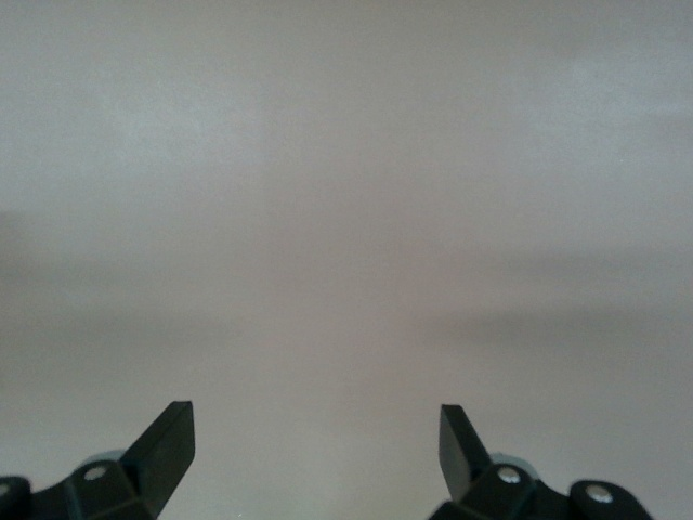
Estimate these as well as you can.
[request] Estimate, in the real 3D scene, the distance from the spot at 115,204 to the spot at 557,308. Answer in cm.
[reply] approx 57.6cm
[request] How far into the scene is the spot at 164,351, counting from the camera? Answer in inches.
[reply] Looks like 22.5in.
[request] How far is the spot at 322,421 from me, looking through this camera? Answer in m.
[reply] Maybe 0.580m.
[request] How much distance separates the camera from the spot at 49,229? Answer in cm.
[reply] It's 54.3cm away.
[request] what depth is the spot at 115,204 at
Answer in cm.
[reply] That's 53.1cm.
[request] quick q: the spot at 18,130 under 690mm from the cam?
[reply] yes
